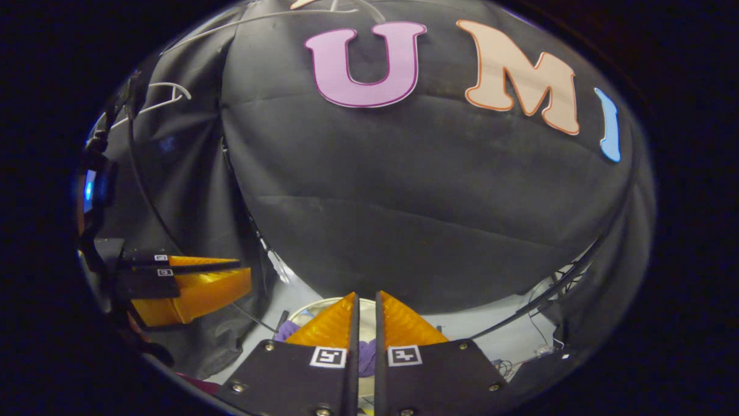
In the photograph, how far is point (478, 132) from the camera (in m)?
0.346

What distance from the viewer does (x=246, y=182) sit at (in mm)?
573

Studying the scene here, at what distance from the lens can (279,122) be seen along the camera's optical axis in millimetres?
448

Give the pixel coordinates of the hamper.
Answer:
(317, 306)

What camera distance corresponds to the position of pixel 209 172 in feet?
1.564

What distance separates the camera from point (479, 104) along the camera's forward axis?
304mm

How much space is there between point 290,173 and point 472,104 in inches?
20.13

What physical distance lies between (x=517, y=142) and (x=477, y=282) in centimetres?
53.8

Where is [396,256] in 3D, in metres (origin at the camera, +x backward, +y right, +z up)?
(-0.591, 0.087, -0.173)

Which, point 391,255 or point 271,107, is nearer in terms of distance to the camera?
point 271,107

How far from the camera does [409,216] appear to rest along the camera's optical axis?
506 millimetres

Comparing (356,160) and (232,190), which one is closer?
(356,160)

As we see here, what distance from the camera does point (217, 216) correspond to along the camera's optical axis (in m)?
0.536

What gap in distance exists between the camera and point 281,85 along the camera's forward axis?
0.390 metres

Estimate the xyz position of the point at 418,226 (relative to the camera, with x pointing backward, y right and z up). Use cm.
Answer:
(-51.6, 13.3, -5.7)

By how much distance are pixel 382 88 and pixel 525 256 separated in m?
0.684

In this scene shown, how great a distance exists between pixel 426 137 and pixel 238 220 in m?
0.716

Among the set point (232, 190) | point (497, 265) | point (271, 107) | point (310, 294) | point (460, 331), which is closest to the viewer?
point (271, 107)
